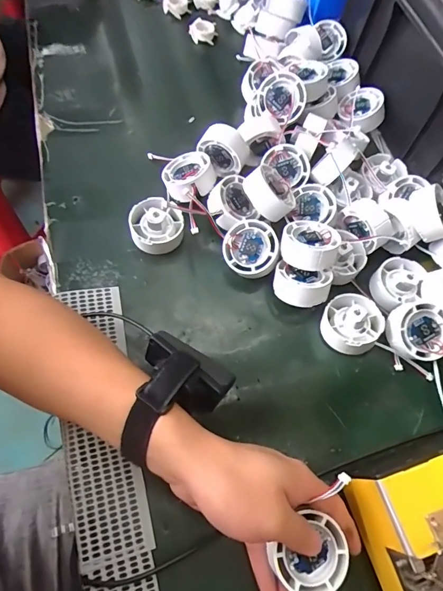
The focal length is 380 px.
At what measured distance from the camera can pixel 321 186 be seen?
0.41 m

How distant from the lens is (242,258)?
0.38m

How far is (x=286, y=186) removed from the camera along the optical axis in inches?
15.92

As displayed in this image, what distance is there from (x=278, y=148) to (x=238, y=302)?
17.7cm

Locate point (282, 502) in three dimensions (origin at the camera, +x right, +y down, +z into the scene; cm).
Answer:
(3.8, 12.9, 24.1)

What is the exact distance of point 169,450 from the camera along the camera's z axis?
248 millimetres

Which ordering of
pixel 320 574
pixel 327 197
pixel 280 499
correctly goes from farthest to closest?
1. pixel 327 197
2. pixel 320 574
3. pixel 280 499

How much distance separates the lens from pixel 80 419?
28.2cm

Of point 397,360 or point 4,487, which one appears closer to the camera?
point 397,360

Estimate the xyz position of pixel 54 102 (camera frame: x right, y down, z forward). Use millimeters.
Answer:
(-206, -238, 474)

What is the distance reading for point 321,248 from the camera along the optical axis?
13.66 inches

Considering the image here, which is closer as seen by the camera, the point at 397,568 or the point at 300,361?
the point at 397,568

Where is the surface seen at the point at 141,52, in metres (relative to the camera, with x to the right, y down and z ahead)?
(-0.137, -0.418, 0.661)

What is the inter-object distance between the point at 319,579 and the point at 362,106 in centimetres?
49.8

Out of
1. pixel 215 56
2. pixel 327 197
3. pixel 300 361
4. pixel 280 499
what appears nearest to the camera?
pixel 280 499

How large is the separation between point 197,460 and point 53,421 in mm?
905

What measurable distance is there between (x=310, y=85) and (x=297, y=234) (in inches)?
7.87

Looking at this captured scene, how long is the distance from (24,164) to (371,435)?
804 millimetres

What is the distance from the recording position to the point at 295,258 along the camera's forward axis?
357 mm

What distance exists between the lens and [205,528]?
1.007ft

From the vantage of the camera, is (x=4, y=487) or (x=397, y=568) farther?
(x=4, y=487)

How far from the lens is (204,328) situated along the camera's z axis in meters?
0.38

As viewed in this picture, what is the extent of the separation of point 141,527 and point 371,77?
0.55m
